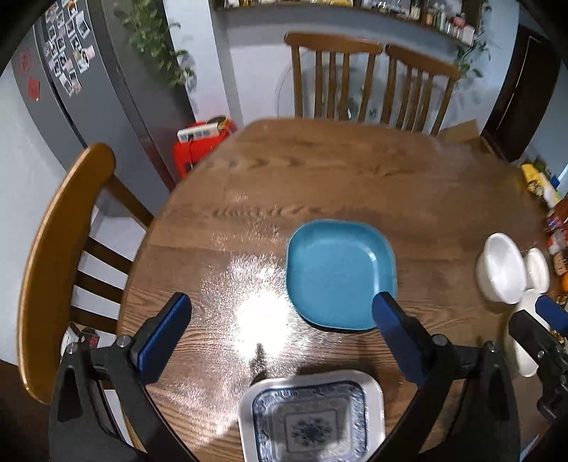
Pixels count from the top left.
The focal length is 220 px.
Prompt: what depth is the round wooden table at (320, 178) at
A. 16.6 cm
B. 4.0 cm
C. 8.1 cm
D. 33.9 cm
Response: D. 33.9 cm

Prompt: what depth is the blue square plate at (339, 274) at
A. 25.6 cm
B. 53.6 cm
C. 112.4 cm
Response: A. 25.6 cm

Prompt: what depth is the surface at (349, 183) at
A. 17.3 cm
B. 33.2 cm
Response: B. 33.2 cm

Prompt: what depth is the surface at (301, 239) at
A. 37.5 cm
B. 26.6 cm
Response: B. 26.6 cm

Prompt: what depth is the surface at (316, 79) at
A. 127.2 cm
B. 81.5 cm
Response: B. 81.5 cm

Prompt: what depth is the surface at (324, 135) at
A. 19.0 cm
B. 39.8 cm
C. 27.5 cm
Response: B. 39.8 cm

